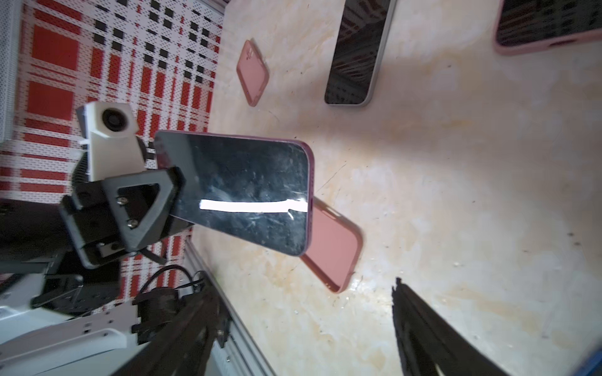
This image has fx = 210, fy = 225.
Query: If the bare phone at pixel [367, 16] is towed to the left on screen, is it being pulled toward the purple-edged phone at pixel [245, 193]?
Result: yes
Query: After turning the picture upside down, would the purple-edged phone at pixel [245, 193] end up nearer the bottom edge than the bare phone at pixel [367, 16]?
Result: no
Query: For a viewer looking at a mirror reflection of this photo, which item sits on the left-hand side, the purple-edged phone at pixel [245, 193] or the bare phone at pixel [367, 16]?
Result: the bare phone
